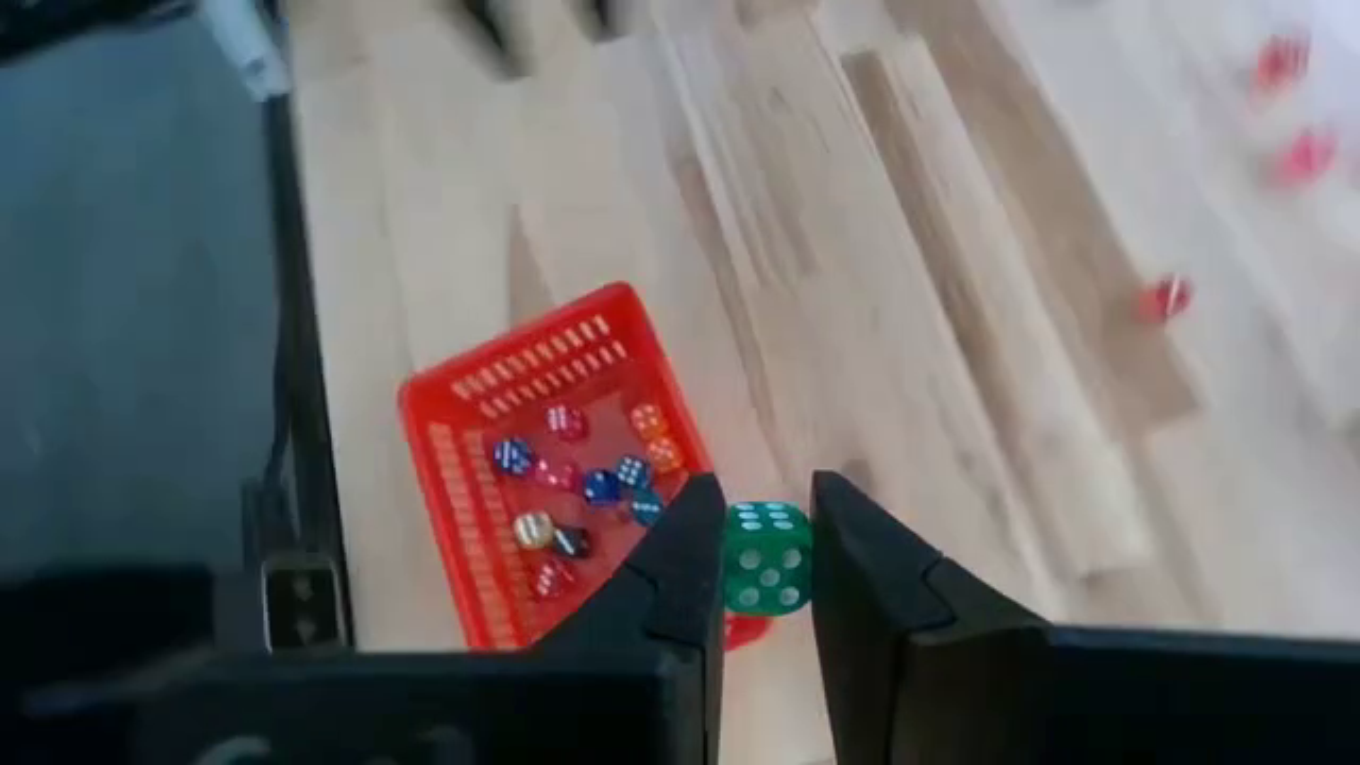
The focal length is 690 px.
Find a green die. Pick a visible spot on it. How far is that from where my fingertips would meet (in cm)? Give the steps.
Where the fingertips would meet: at (761, 499), depth ~ 10.9 cm
Green die: at (763, 557), depth ~ 9.7 cm
Forward = object depth - fingertip depth = 9.7 - 10.9 = -1.2 cm
Right of the fingertips ~ -0.1 cm
Down from the fingertips ~ 0.6 cm
Distance = sqrt(forward**2 + right**2 + down**2) = sqrt((-1.2)**2 + (-0.1)**2 + 0.6**2) = 1.3 cm
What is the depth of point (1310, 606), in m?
0.272
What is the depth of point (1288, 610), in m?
0.273
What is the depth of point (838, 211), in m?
0.349
